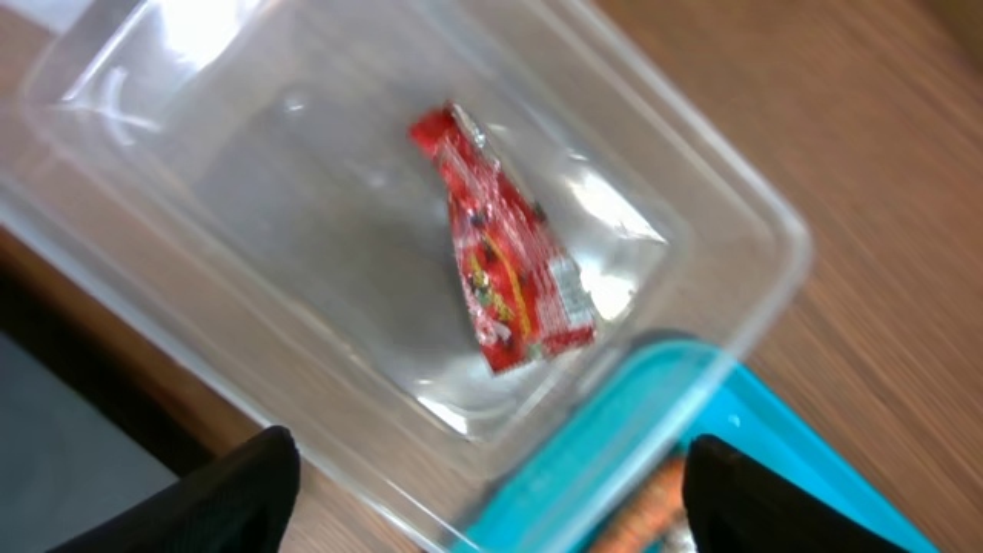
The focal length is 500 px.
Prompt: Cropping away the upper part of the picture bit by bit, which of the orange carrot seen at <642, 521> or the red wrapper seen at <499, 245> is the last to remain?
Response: the orange carrot

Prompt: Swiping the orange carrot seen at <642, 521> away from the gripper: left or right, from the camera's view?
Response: right

